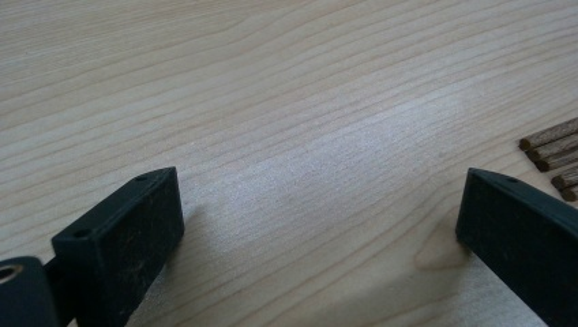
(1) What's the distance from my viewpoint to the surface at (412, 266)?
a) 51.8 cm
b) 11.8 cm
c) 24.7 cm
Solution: b
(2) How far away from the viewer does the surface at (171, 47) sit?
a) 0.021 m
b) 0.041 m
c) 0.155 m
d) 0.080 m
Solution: c
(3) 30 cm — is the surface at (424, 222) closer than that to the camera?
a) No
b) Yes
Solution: b
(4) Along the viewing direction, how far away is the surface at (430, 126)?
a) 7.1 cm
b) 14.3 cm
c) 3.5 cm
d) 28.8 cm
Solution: b
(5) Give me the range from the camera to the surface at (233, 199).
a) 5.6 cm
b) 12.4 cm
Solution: b
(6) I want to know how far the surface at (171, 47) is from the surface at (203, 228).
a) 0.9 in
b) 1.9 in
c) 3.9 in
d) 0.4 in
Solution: c
